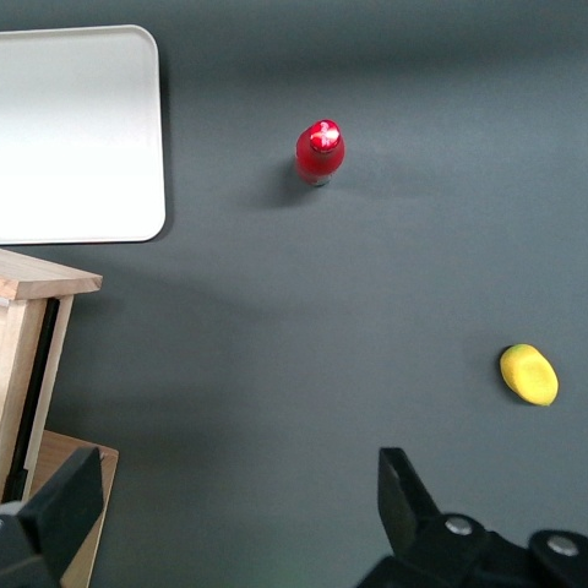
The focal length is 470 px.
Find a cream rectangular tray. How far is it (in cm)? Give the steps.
Location: (26, 131)
Edge pixels: (12, 32), (23, 243)
Span in pixels = √((23 − 12)² + (243 − 32)²) = 211 px
Real span ≈ 27.4 cm
Distance from the camera = focal length × real span / span in pixels = 470 × 27.4 / 211 = 61.0 cm
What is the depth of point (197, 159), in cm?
61.6
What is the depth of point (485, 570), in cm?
8.7
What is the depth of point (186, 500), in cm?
66.3
